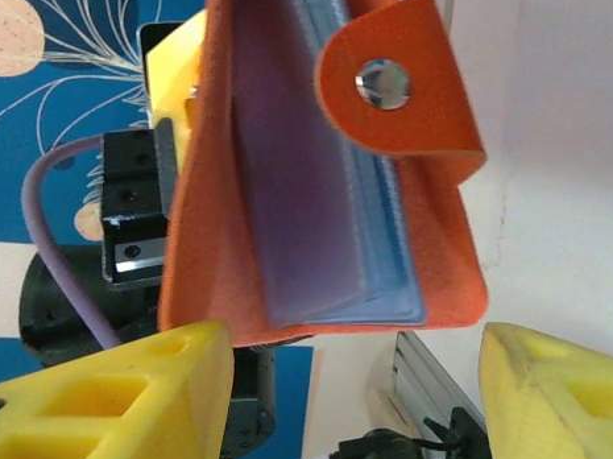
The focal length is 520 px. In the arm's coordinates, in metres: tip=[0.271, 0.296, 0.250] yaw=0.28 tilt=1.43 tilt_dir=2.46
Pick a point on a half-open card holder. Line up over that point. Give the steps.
Half-open card holder: at (326, 176)
Spot straight below the gripper: right of the image
Offset right in the image ≈ -0.004 m
Offset up in the image ≈ 0.036 m
Image right, in the arm's axes = (cos(yaw), sin(yaw)) = (cos(0.28), sin(0.28)) = (0.961, 0.276)
Image up, in the arm's axes = (-sin(yaw), cos(yaw)) = (-0.276, 0.961)
Move = offset right × image right + offset up × image up = -0.004 × (0.961, 0.276) + 0.036 × (-0.276, 0.961) = (-0.014, 0.033) m
Target = tip + move = (0.271, 0.296) + (-0.014, 0.033) = (0.257, 0.329) m
Distance to move = √((-0.014)² + 0.033²) = 0.036 m
Already lined up (within 0.02 m)? 0.036 ≥ 0.02, so no
